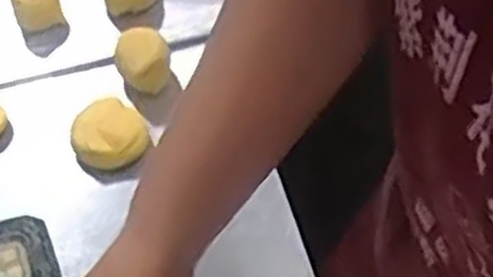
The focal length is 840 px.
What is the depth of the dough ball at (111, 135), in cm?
68.5
